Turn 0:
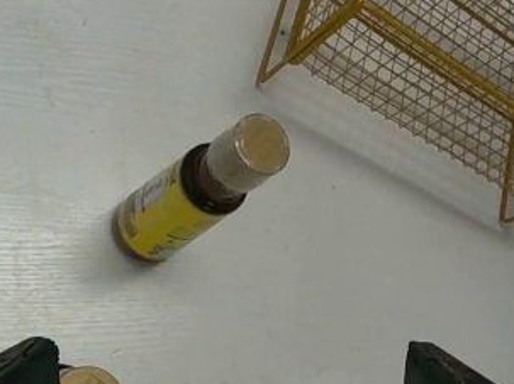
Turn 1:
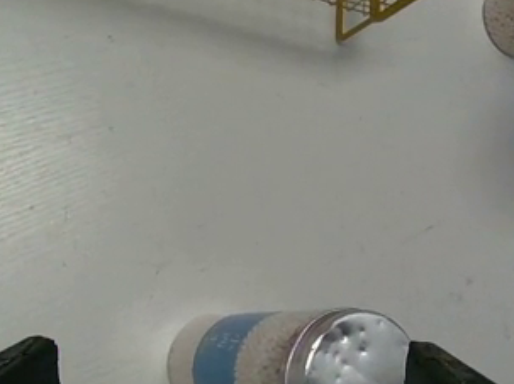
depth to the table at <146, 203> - 38.7 cm
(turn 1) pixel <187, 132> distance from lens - 40.7 cm
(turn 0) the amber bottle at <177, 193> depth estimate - 32.9 cm
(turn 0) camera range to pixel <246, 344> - 42.7 cm
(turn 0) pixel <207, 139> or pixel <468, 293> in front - pixel <207, 139>
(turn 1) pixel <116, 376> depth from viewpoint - 35.8 cm
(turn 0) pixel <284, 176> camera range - 48.1 cm
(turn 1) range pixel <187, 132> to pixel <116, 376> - 15.0 cm
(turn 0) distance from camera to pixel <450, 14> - 61.7 cm
